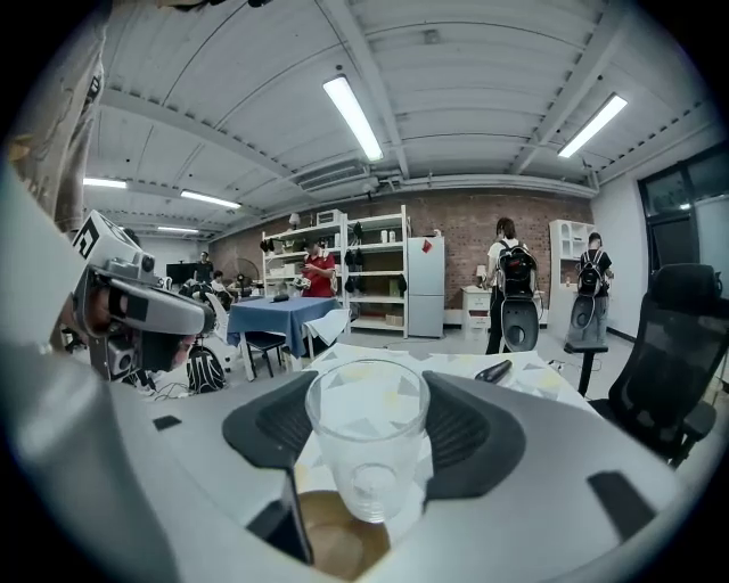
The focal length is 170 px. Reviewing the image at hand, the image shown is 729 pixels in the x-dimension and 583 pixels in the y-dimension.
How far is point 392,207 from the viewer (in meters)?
3.048

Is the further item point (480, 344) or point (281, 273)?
point (281, 273)

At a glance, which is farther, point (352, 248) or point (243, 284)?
point (243, 284)

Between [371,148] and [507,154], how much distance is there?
2.198 meters

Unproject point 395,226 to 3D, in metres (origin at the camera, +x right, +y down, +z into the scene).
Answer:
(0.463, -1.105, 2.876)

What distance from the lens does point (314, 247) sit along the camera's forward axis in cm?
212.5

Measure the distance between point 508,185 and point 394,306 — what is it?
2.943 meters

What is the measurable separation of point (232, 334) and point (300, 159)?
8.840 feet

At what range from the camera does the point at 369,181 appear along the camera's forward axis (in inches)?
102.17

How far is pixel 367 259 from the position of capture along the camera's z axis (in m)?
3.215

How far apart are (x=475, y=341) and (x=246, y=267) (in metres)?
5.858

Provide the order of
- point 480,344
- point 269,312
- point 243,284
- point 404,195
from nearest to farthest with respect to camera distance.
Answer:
1. point 269,312
2. point 480,344
3. point 404,195
4. point 243,284

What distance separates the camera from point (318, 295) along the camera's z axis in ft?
7.110

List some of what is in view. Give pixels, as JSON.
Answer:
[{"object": "clear drinking glass", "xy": [367, 445]}, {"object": "brown plate", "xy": [332, 550]}]

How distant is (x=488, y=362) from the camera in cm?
43.3

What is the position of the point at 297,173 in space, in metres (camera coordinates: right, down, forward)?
(-1.157, -1.884, 2.378)

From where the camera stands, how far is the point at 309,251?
2151mm

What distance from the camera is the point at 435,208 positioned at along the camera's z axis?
9.217ft
